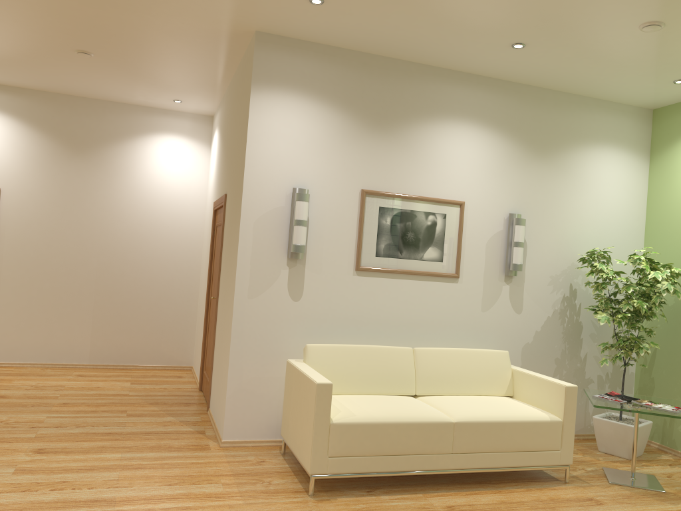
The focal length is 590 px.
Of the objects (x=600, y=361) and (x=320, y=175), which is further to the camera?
(x=600, y=361)

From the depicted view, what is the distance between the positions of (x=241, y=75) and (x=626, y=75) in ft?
11.1

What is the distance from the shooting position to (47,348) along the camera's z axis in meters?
7.20

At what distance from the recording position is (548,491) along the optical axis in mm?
4268

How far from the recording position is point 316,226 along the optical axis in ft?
16.2

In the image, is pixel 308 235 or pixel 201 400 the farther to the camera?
pixel 201 400

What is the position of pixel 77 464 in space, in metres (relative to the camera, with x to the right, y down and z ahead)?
(-1.82, 1.45, 4.09)

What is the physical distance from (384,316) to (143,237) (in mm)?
3843

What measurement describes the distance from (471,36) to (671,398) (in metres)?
3.83

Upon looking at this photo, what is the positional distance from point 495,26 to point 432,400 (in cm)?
287

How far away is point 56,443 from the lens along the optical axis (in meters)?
4.48

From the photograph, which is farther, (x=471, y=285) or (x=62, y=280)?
(x=62, y=280)

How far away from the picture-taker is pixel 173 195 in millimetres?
7650

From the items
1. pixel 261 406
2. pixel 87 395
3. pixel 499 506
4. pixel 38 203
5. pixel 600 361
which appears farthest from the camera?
pixel 38 203

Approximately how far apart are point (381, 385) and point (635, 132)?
3733mm

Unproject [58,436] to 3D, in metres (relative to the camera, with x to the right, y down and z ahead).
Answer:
(-2.23, 1.42, 4.65)

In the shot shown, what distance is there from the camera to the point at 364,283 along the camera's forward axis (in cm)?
507

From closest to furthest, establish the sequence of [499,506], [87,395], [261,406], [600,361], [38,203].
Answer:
[499,506], [261,406], [600,361], [87,395], [38,203]

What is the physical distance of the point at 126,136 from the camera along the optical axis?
24.5 feet

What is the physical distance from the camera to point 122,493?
3.66 metres

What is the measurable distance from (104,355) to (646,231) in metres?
6.41

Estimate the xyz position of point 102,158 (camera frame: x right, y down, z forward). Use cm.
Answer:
(-298, -122, 738)

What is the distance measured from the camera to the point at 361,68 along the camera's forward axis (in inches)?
199
